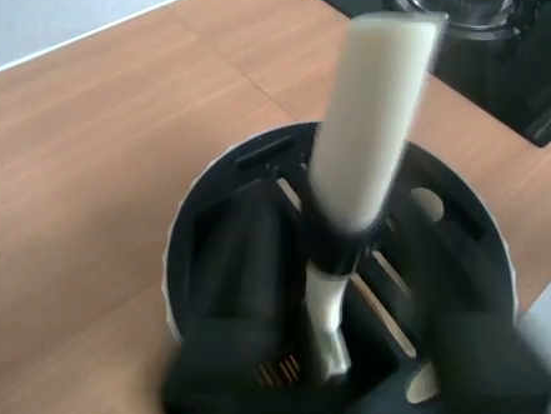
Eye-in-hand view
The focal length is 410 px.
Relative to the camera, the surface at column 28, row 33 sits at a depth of 50.9 cm.
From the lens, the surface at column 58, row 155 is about 43.6 cm away.
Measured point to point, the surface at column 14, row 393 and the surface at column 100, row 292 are 9.2 cm apart.
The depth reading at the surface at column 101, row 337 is 33.7 cm.
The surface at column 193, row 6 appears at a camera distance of 59.0 cm.
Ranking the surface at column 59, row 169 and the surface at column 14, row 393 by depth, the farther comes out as the surface at column 59, row 169.
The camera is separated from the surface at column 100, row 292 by 35.7 cm.
